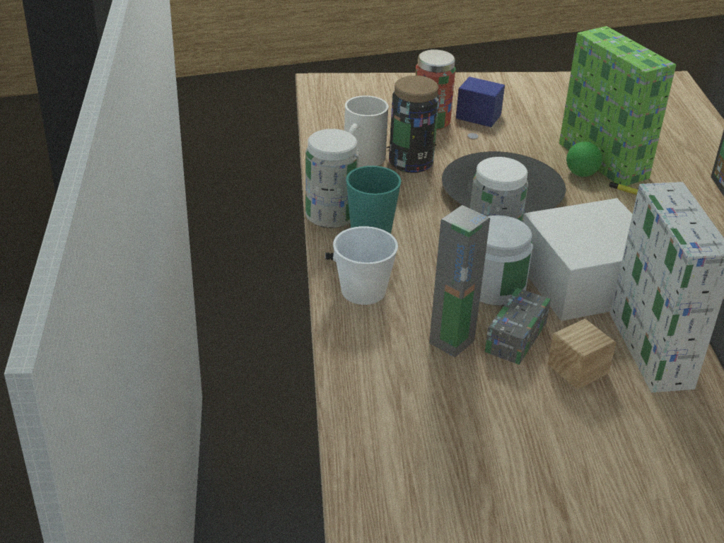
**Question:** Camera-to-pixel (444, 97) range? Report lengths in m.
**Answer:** 1.75 metres

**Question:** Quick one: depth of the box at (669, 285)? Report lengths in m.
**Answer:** 1.20 metres

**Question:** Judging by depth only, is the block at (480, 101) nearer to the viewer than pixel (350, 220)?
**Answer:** no

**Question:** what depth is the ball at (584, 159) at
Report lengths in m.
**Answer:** 1.64 metres

